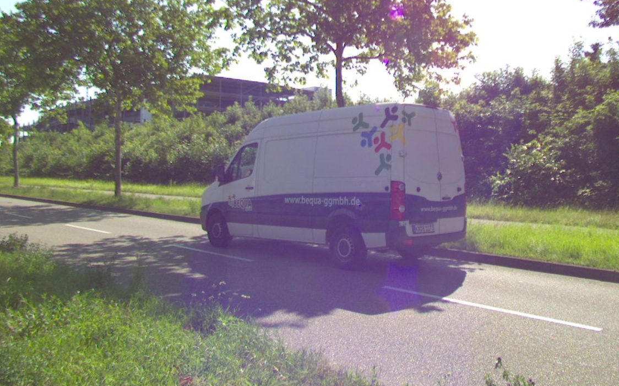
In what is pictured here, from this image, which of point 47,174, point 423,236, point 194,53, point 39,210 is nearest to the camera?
point 423,236

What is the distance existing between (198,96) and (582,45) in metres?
20.0

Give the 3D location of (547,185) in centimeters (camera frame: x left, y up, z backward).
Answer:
(-946, 29, -2114)

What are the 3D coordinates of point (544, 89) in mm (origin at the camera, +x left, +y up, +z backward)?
(-12816, 5471, -28589)

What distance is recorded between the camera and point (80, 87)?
28073 millimetres

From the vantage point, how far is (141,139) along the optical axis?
54606 mm

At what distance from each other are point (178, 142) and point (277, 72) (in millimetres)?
29524

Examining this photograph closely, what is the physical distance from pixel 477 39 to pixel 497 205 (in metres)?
6.68

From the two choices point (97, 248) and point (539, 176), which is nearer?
point (97, 248)

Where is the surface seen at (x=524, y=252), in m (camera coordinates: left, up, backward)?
(-3.87, -1.04, -9.69)

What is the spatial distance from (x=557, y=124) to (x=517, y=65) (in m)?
5.61

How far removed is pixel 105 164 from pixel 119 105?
31050 millimetres

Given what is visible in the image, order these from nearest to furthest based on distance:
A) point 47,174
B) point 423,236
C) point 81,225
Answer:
point 423,236
point 81,225
point 47,174

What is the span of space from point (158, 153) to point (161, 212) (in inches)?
1052

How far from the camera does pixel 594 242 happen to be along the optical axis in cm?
1061

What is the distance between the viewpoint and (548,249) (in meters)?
9.44

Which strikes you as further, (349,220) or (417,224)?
(349,220)

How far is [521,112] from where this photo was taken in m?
25.6

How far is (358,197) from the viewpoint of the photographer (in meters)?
8.55

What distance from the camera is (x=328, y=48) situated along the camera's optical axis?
17.7m

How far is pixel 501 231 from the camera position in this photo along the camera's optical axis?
8.29 metres

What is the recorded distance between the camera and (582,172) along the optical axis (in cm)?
2137

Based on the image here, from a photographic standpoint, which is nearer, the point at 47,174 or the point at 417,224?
the point at 417,224
